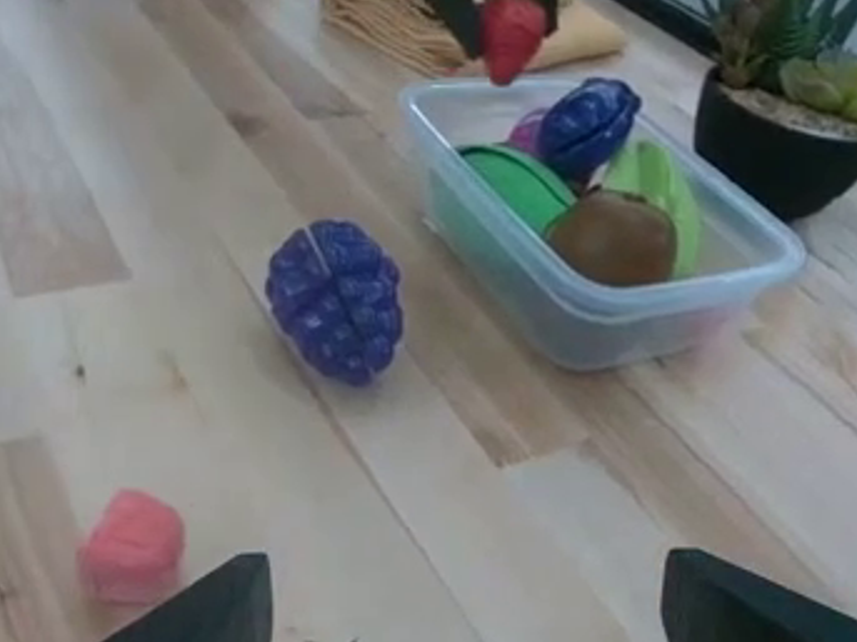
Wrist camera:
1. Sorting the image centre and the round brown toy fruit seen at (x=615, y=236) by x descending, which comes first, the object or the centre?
The object.
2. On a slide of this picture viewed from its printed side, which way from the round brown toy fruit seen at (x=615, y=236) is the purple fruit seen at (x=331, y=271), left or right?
Left.
